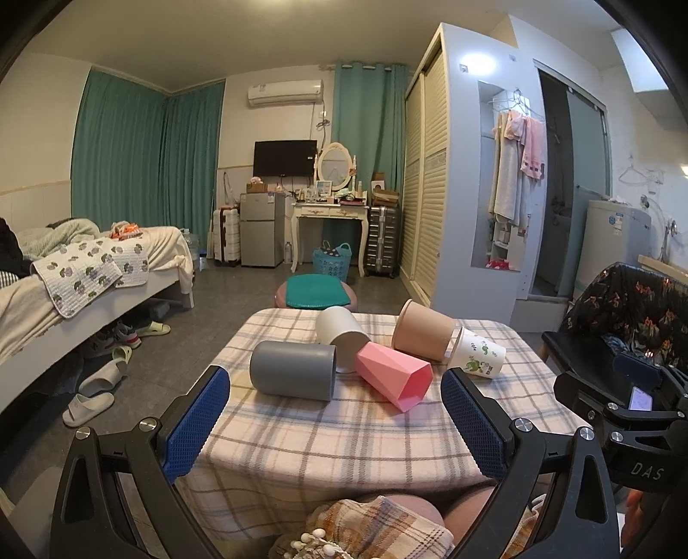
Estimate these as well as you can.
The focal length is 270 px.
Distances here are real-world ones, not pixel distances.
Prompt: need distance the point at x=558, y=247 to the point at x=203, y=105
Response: Around 4.67 m.

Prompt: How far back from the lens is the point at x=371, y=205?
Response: Around 2.55 m.

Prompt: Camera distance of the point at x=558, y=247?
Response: Around 2.01 m.

